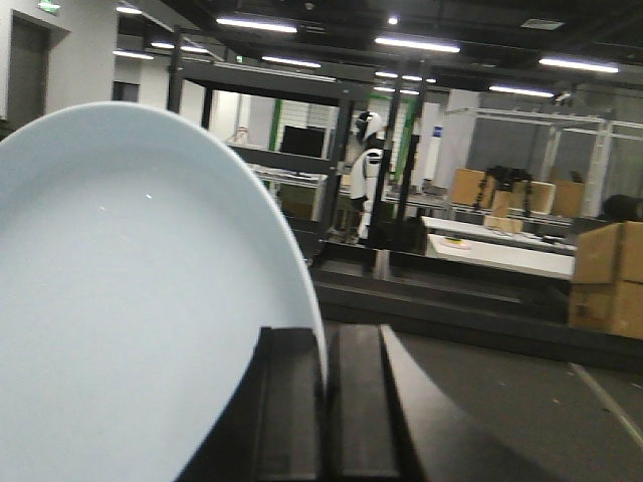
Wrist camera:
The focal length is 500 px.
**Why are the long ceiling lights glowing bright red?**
The long ceiling lights are glowing white, not red.

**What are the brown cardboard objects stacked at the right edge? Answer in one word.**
Boxes

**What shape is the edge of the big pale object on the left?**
Its edge is smoothly curved, like part of an oval.

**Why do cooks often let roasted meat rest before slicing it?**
Resting helps the meat keep more of its juices when it is cut.

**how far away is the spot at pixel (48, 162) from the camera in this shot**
7.0 inches

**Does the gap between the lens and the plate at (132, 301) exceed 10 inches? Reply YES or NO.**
NO

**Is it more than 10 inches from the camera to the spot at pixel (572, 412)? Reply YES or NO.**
YES

